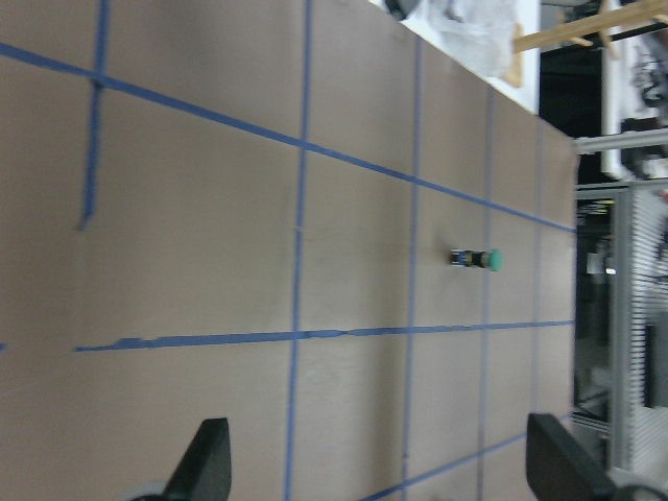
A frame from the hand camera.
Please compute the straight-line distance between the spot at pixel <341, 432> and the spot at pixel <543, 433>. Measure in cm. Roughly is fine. Approximately 48cm
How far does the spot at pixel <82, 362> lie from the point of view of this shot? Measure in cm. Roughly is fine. Approximately 41cm
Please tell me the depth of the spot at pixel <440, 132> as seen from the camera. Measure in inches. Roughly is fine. Approximately 27in
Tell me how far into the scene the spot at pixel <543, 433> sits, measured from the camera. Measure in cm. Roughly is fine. Approximately 13cm
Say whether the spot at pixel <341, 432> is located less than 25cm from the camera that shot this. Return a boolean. False
